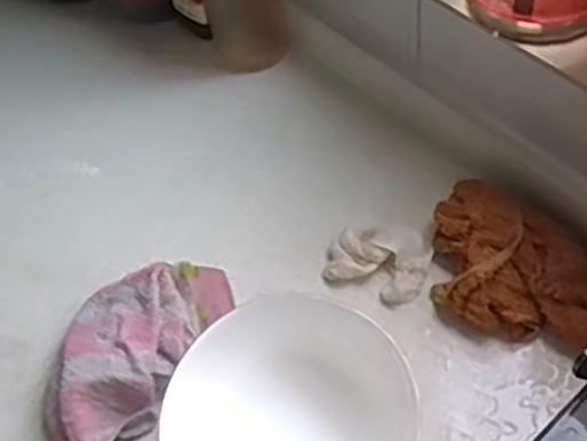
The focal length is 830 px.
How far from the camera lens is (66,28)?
0.959m

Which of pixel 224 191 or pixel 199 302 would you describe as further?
pixel 224 191

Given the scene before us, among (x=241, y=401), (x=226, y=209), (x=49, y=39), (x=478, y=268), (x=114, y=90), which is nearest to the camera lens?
(x=241, y=401)

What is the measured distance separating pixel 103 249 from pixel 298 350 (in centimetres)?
22.9

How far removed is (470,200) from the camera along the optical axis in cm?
65.6

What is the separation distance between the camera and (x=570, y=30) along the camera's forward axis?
0.600 meters

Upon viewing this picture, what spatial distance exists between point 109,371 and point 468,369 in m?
0.258

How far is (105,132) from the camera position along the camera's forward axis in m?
0.801

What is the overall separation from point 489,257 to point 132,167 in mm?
338

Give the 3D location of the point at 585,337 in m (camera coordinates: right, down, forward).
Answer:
(0.209, 0.083, 0.592)

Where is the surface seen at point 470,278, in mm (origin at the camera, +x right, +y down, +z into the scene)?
(130, 42, 608)

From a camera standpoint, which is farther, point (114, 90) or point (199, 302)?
point (114, 90)

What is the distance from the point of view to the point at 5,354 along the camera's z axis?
26.08 inches

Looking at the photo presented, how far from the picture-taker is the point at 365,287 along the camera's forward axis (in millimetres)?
658

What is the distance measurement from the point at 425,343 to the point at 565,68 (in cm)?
23.3

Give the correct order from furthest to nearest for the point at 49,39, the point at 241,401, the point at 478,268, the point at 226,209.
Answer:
the point at 49,39 → the point at 226,209 → the point at 478,268 → the point at 241,401

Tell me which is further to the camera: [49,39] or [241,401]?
[49,39]

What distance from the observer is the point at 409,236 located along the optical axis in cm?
66.1

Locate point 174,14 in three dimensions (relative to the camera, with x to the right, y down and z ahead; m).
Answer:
(-0.125, -0.215, 0.854)

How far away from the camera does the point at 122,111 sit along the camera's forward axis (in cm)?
81.8

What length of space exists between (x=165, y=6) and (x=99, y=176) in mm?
208

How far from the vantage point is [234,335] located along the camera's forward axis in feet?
1.786

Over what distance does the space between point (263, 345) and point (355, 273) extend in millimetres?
128
